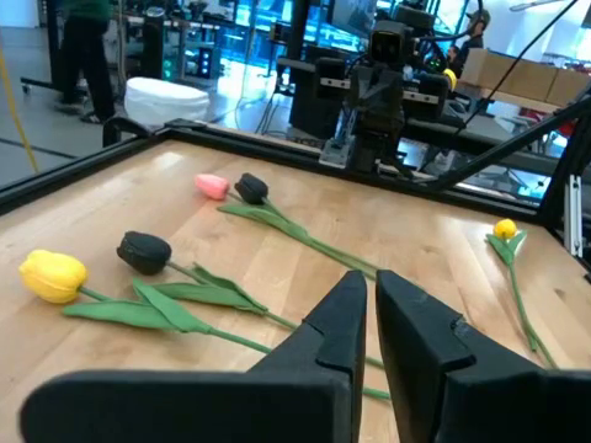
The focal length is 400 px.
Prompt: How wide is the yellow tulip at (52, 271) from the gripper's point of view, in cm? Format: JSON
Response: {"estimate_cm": 4.3}

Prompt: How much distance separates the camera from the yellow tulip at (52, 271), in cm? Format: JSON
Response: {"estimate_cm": 29.8}

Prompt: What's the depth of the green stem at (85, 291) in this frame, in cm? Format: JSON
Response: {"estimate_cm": 32.3}

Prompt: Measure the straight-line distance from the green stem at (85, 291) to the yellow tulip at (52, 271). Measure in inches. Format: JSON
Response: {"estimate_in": 1.3}

